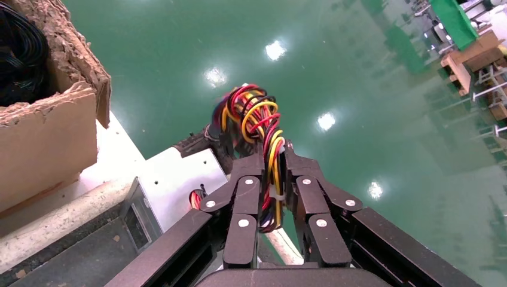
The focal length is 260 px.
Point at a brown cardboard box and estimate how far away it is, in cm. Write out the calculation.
Location: (48, 128)
Opposite edges: (11, 105), (109, 105)
Size in pixels = 109 - 11 = 98 px
Physical size ≈ 8.0 cm
Distance = focal length · physical size / size in pixels = 260 · 8.0 / 98 = 21.2 cm
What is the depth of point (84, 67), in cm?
22.3
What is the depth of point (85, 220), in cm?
27.6
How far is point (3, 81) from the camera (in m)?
0.23
